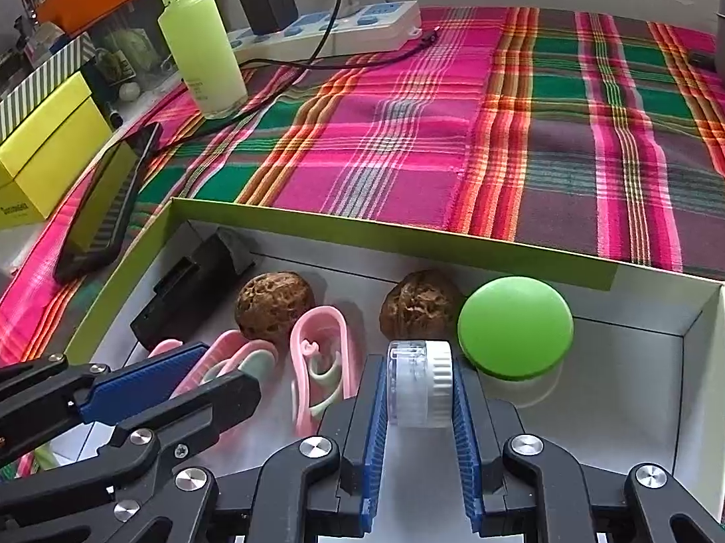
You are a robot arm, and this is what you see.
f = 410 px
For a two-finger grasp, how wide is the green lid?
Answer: 34 mm
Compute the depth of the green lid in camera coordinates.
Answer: 112 mm
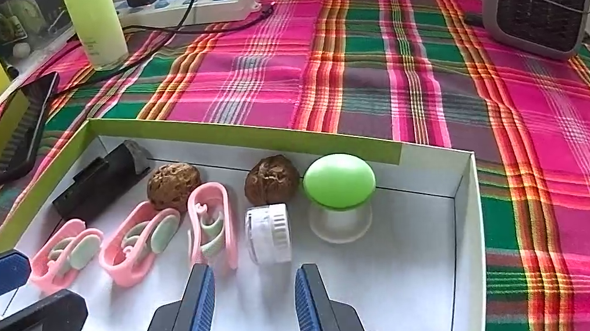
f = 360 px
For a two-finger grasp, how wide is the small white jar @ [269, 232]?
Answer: 20 mm
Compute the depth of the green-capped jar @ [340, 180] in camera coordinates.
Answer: 160 mm
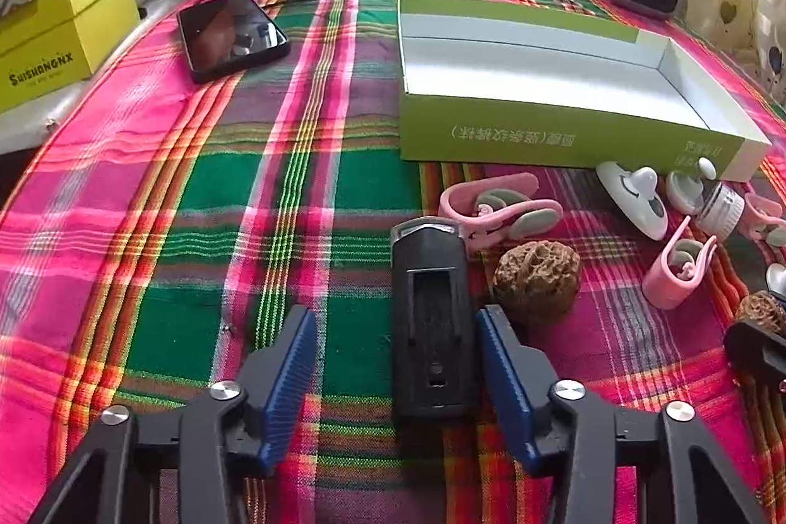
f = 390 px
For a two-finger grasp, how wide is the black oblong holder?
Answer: 24 mm
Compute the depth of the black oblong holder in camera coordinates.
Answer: 108 mm
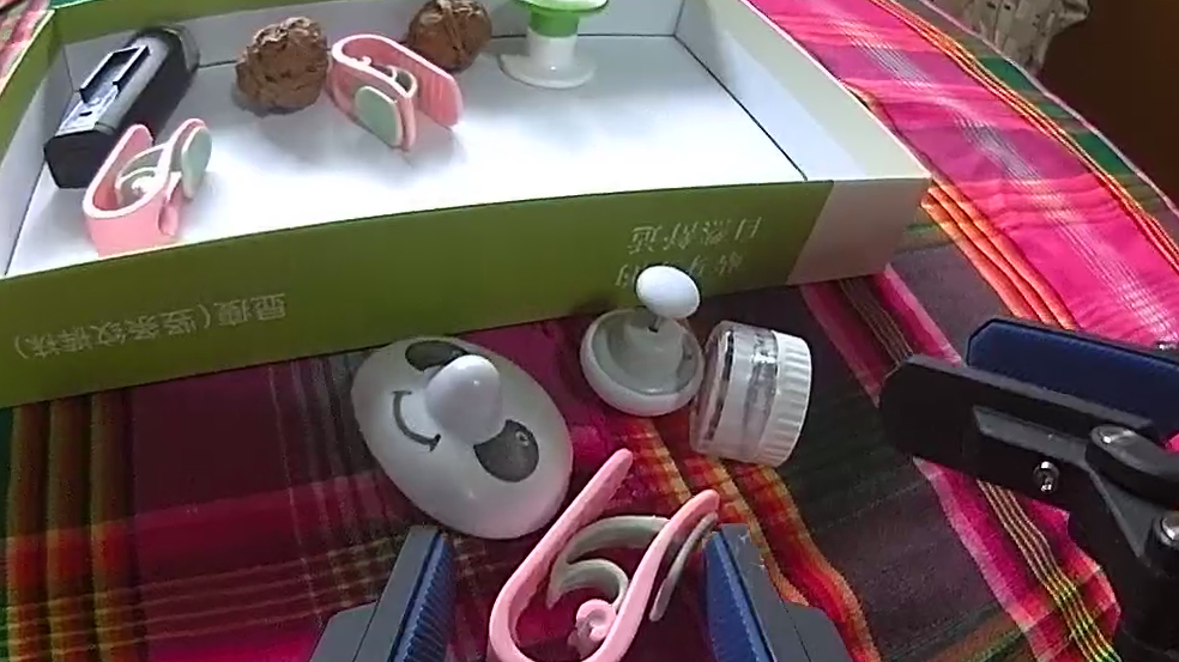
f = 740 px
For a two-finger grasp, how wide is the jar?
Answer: 21 mm
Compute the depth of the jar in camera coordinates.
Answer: 136 mm
